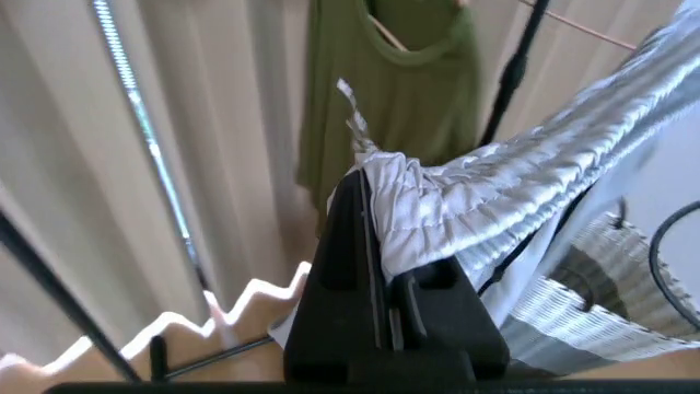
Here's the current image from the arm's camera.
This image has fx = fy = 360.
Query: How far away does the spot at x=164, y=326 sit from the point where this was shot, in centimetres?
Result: 99.4 cm.
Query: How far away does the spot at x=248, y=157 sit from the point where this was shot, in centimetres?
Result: 72.5 cm.
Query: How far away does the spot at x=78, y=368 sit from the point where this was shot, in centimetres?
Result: 94.6 cm.
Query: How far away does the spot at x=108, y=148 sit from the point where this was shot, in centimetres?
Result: 59.9 cm.
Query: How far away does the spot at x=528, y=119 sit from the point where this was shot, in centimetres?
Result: 96.2 cm.
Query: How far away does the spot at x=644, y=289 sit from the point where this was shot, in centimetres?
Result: 84.0 cm.
